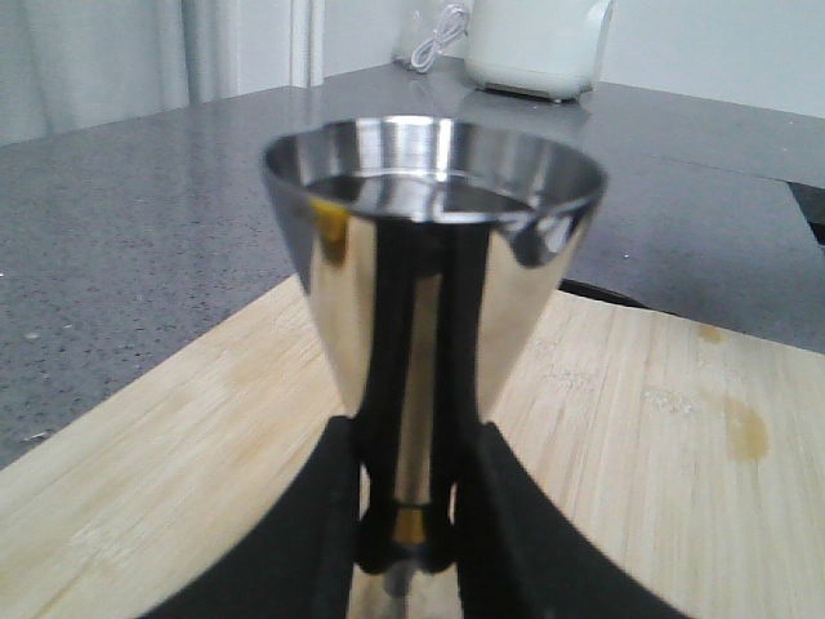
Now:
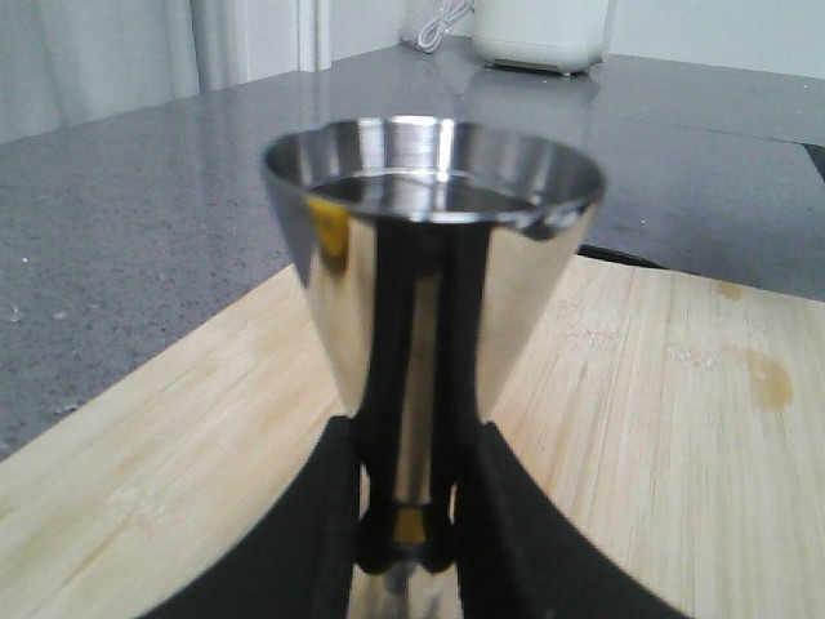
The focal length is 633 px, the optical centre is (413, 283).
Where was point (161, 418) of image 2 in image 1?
[130, 453]
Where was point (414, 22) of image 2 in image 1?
[408, 42]
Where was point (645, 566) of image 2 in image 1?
out of view
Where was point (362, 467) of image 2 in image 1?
on the gripper
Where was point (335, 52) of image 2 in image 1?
[328, 68]
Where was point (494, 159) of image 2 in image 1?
moved
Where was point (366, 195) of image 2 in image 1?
moved
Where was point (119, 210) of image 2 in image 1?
[100, 225]
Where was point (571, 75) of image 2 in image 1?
[561, 102]
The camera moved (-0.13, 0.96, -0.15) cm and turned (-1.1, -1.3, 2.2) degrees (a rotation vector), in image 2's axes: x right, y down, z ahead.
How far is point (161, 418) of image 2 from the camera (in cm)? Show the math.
Same point in image 1: (130, 453)
Lens distortion: small
With the camera's turn undone = (130, 453) rotated by (1.1, 1.3, -2.2) degrees = (155, 449)
Shift in y = 449 - 418 = 31 px
Pixels from centre = 449 - 283 = 166 px
Depth = (focal length * move down - pixels from centre * move ahead) / shift = (633 * 0.96 - 166 * (-0.15)) / 31 = (607.68 - (-24.9)) / 31 = 632.58 / 31 = 20.4 cm
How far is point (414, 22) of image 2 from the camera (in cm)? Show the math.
Same point in image 1: (408, 42)
Lens distortion: small
With the camera's turn undone = (408, 42) rotated by (1.1, 1.3, -2.2) degrees = (413, 28)
Shift in y = 28 - 22 = 6 px, too small to triangulate
Depth ~ 110.5 cm
